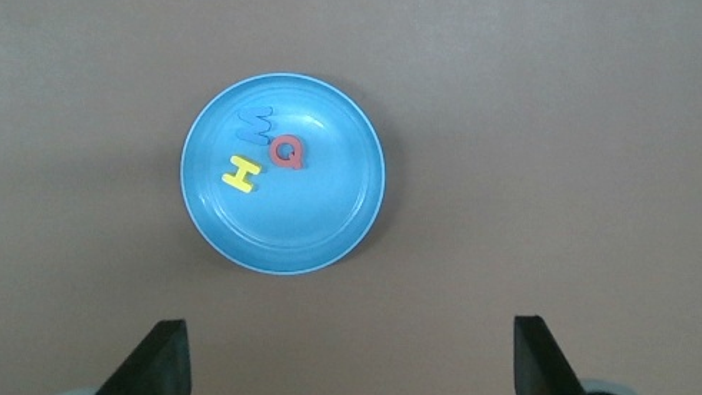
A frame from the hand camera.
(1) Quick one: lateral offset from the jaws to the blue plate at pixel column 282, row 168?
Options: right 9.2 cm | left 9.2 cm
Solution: left 9.2 cm
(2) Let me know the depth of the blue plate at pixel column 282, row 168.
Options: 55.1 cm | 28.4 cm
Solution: 55.1 cm
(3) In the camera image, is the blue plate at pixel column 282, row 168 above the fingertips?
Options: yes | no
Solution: yes
